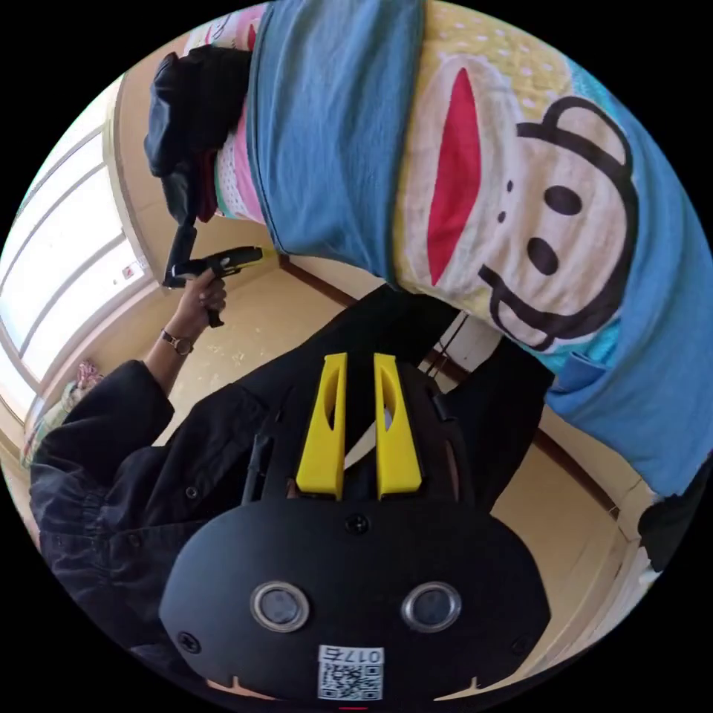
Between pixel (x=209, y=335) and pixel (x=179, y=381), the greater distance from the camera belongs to pixel (x=209, y=335).
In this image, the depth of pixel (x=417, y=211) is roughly 11.4 centimeters.
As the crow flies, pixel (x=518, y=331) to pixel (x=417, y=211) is 11.1 centimeters.
